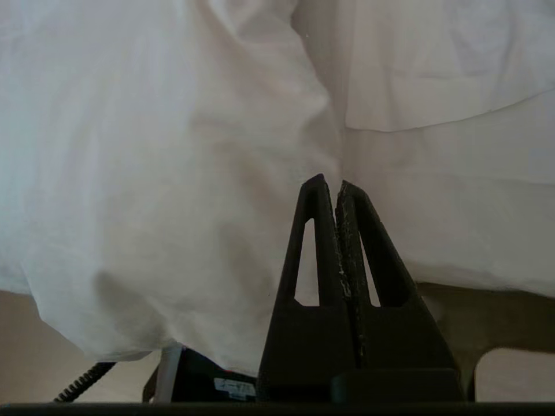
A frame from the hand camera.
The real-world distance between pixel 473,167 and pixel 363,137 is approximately 6.6 cm.
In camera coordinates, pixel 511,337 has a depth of 24.1 cm.
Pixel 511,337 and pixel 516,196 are 11.0 cm apart.
